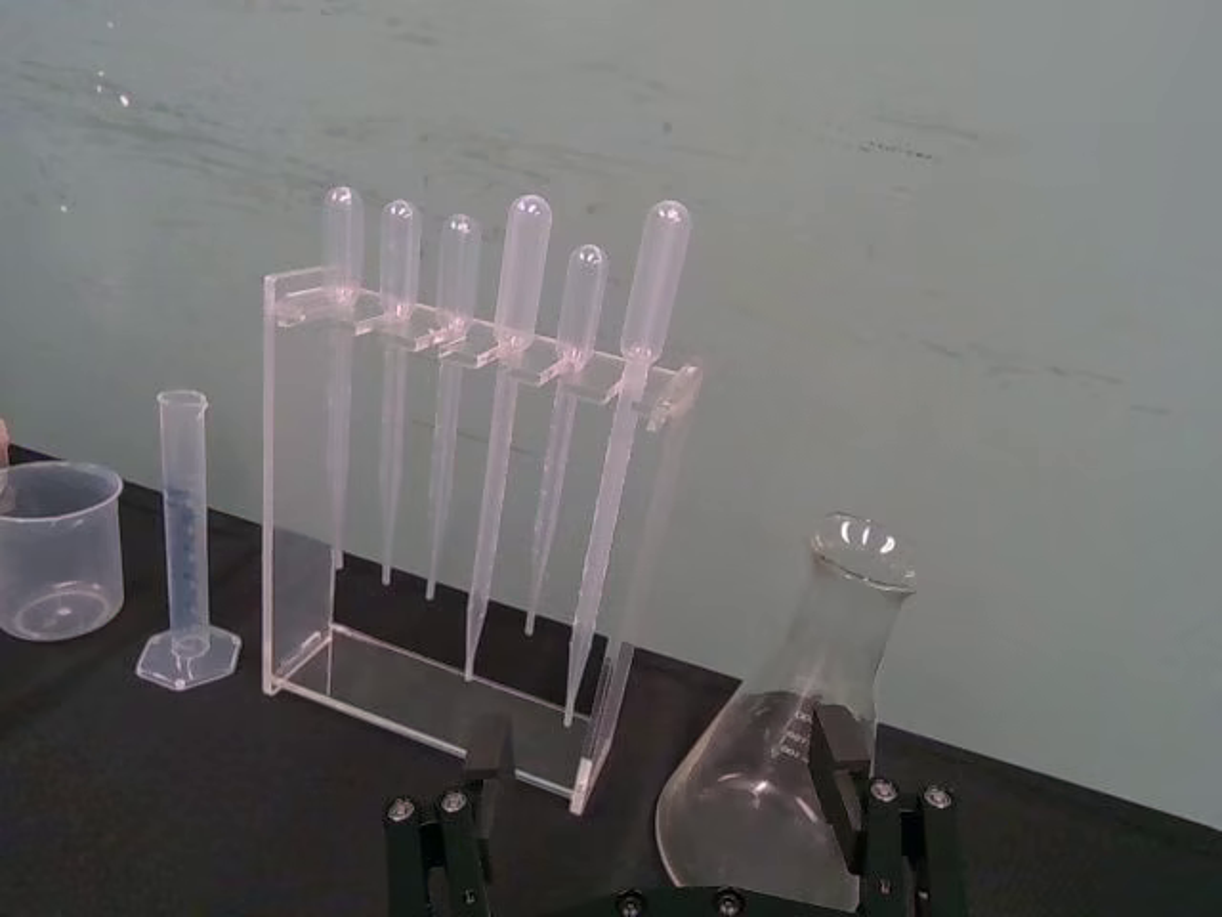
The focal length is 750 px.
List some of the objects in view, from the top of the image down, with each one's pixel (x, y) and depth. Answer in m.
1. plastic dropper pipette: [529, 220], 0.244 m
2. plastic dropper pipette: [461, 235], 0.254 m
3. plastic dropper pipette: [342, 245], 0.269 m
4. plastic dropper pipette: [661, 255], 0.239 m
5. plastic dropper pipette: [400, 256], 0.265 m
6. plastic dropper pipette: [587, 268], 0.247 m
7. clear acrylic pipette rack: [314, 335], 0.286 m
8. clear plastic beaker: [62, 577], 0.330 m
9. glass conical flask: [743, 809], 0.258 m

